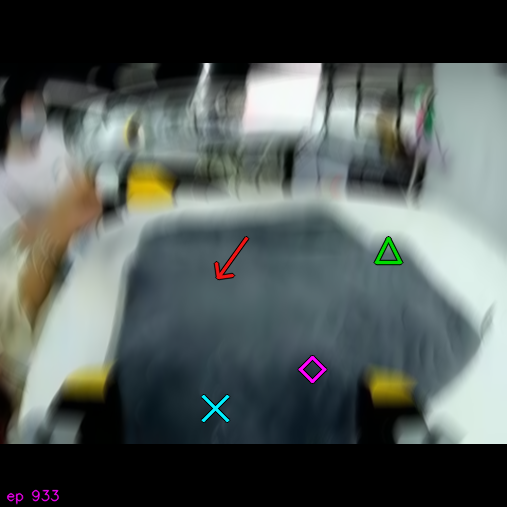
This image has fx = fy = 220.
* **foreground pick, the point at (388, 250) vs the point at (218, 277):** The point at (218, 277)
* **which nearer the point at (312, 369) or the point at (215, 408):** The point at (215, 408)
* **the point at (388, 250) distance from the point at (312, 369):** 20.2cm
